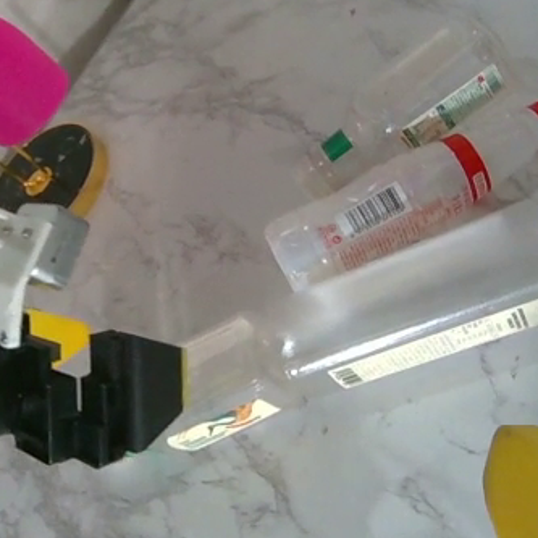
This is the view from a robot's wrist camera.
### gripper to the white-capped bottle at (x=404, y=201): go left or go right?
right

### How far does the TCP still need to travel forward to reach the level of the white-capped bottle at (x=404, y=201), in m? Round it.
0.29 meters

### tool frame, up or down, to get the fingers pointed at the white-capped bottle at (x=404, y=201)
down

